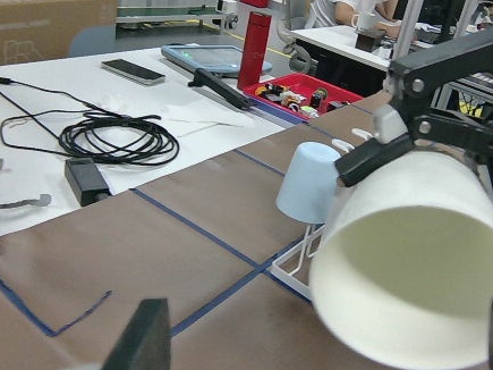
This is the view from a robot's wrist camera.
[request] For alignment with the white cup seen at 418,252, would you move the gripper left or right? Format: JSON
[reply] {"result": "right"}
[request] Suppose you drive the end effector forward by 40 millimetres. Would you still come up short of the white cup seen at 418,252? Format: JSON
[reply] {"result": true}
